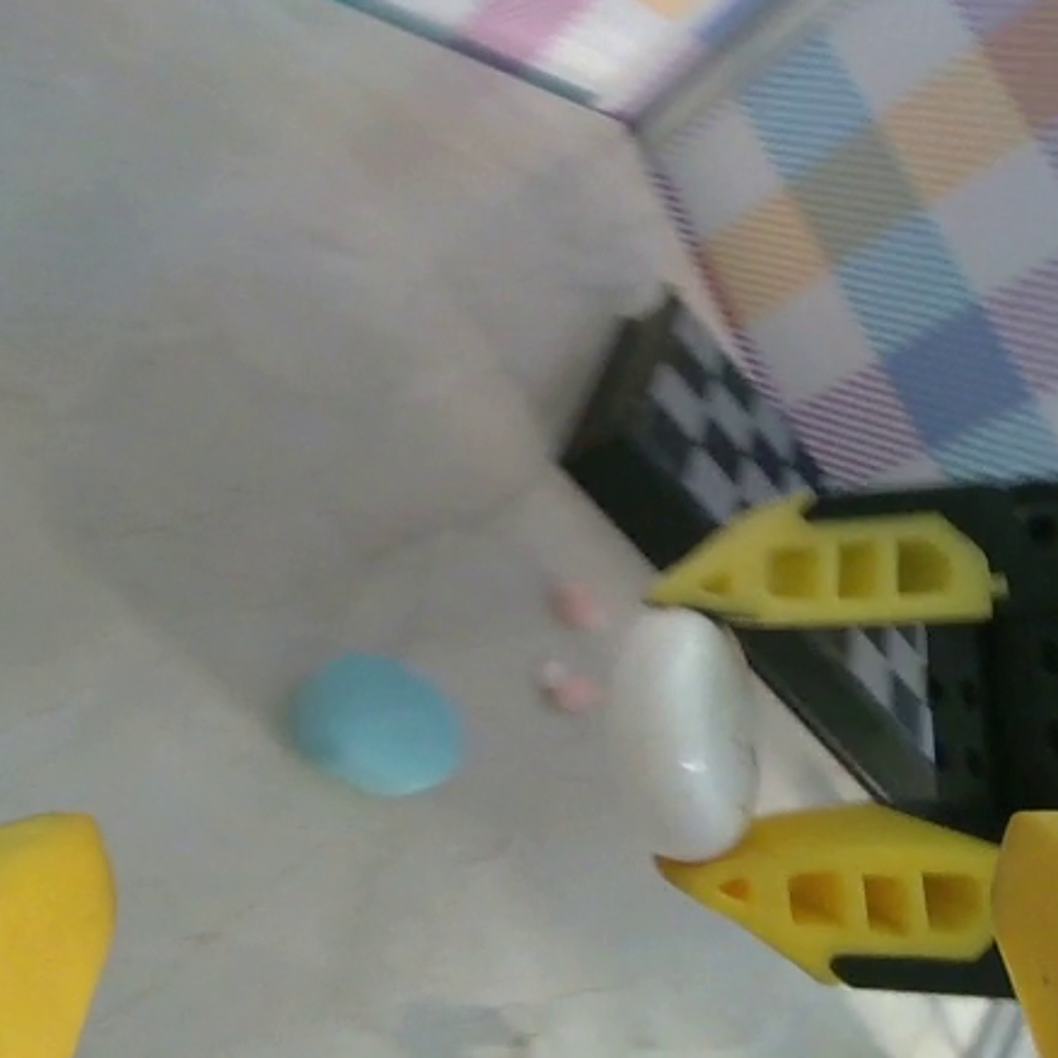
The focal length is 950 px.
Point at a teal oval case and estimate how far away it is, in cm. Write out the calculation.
Location: (375, 725)
Opposite edges: (306, 679), (453, 772)
Apparent size = sqrt((453 - 306)^2 + (772 - 679)^2) = 174 px
Real size: about 6.2 cm
Distance from the camera = focal length * real size / apparent size = 950 * 6.2 / 174 = 33.9 cm
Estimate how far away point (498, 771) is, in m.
0.383
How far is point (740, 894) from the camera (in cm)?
18.4
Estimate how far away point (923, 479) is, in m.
0.765
